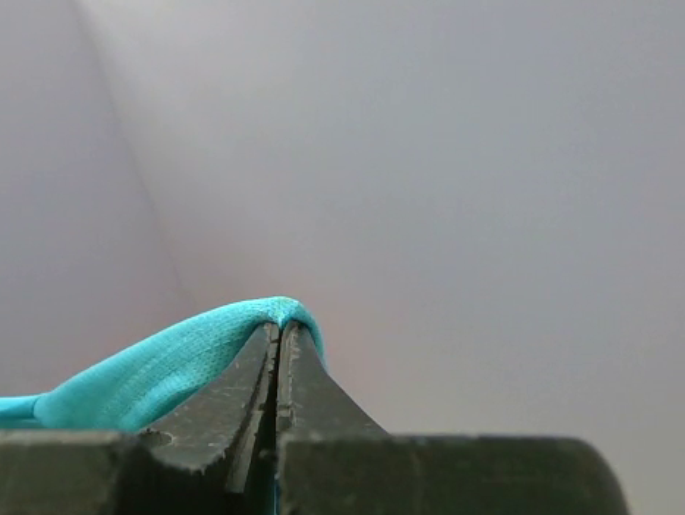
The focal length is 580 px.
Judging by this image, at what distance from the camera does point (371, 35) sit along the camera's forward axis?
25.17 inches

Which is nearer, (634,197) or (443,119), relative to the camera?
(634,197)

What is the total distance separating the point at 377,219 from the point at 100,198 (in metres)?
0.49

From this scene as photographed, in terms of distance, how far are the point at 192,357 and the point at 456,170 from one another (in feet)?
1.84

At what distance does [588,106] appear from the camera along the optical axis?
56.3 centimetres

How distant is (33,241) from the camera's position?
0.85 meters

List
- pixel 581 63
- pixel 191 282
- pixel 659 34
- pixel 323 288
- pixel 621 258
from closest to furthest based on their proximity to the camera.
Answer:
1. pixel 659 34
2. pixel 581 63
3. pixel 621 258
4. pixel 323 288
5. pixel 191 282

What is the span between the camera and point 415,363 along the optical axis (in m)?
0.85

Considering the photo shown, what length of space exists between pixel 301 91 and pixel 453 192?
0.754ft

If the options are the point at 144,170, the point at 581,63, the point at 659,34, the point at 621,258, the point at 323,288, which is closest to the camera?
the point at 659,34

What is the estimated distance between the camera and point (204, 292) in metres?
1.05

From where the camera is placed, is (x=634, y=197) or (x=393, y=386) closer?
(x=634, y=197)

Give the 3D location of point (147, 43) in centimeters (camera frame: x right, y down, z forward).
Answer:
(-28.7, -31.5, 82.9)

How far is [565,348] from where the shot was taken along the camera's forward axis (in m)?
0.71

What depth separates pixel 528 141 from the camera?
610 millimetres

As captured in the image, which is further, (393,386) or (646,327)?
(393,386)

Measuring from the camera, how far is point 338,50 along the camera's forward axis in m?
0.67

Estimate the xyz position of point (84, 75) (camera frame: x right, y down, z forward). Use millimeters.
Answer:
(-420, -296, 908)

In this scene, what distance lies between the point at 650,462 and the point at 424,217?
407 mm

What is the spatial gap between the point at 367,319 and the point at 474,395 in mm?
185

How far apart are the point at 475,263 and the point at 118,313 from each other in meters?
0.63

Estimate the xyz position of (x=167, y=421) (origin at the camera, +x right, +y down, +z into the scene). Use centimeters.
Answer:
(-2.5, 2.4, 8.2)

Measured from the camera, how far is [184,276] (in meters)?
1.06
